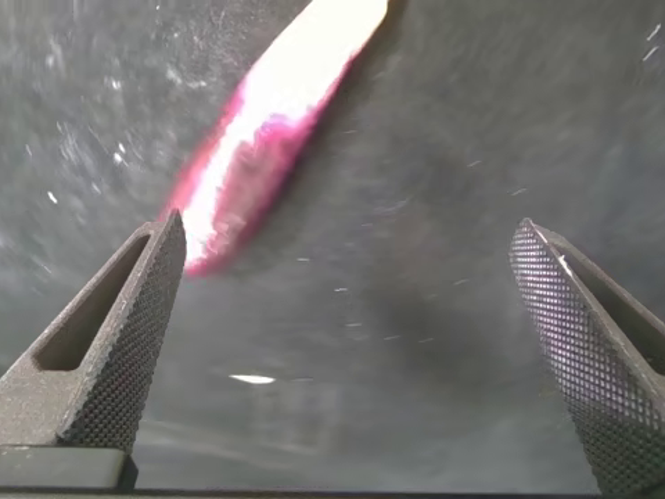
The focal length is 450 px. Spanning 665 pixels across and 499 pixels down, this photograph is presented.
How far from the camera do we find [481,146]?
0.204 m

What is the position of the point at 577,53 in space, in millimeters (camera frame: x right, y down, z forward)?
(99, -79, 186)

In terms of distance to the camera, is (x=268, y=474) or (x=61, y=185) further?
(x=268, y=474)

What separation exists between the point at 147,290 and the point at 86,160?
17.8cm

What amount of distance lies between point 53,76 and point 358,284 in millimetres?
194

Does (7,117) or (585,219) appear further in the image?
(7,117)

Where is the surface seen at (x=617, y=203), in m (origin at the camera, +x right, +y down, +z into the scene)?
(0.125, -0.020, 0.201)

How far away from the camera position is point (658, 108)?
0.613 ft

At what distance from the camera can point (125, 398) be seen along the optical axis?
8.7 centimetres

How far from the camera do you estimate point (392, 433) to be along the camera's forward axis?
264 millimetres

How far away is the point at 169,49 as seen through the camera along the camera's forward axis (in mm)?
214

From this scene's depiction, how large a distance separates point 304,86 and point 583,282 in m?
0.128

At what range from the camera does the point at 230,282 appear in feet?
0.822

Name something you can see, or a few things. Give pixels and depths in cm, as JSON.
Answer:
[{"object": "long purple eggplant", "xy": [269, 125], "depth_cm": 18.6}]

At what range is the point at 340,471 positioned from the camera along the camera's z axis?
280 mm

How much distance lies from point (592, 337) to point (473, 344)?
148 mm

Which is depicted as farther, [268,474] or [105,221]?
[268,474]

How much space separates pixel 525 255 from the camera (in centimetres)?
12.6
